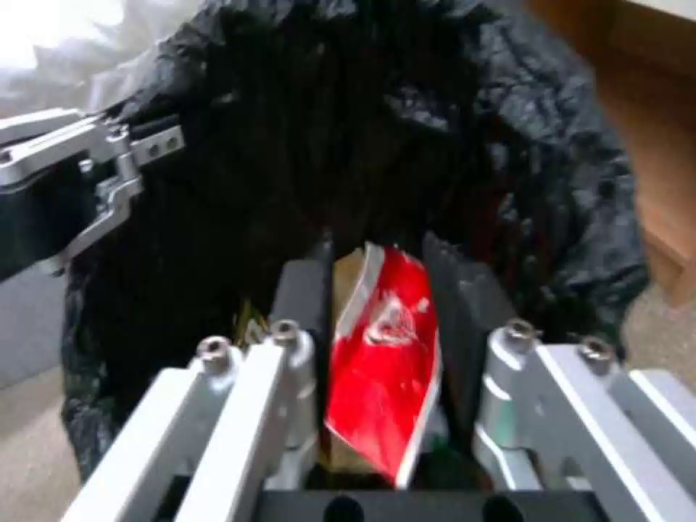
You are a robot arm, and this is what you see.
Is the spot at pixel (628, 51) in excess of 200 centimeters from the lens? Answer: No.
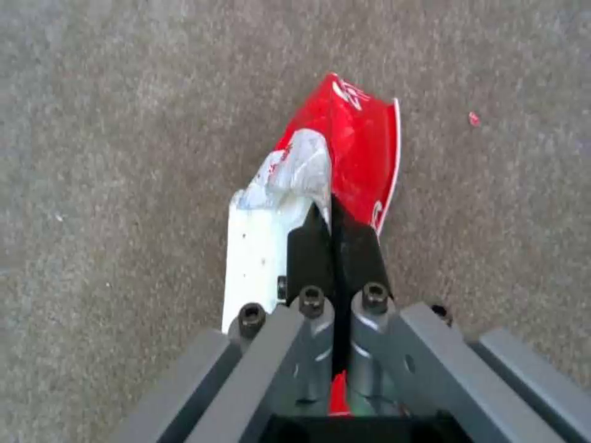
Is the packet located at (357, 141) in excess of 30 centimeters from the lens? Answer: No.
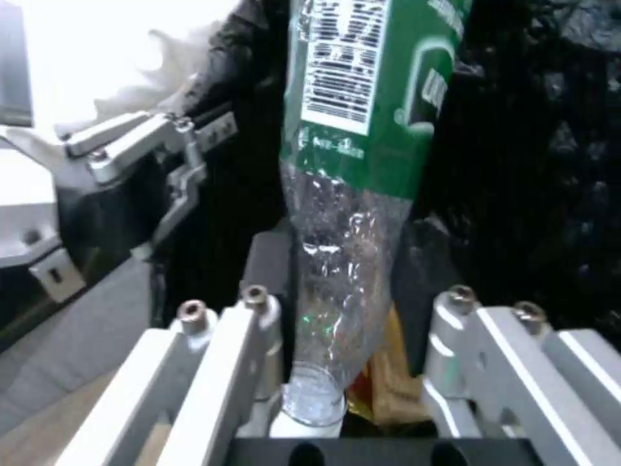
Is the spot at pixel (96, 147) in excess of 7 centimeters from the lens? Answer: Yes.
